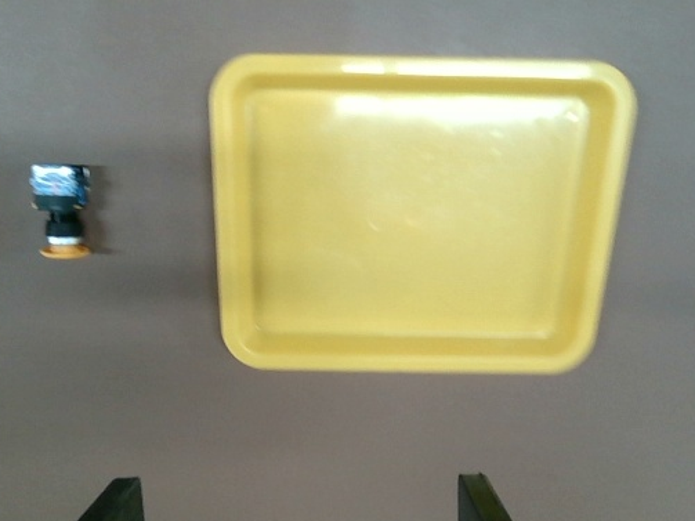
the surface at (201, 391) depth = 0.51 m
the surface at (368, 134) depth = 0.46 m
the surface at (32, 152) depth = 0.46 m
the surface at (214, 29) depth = 0.43 m
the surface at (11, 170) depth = 0.46 m
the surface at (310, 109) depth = 0.45 m
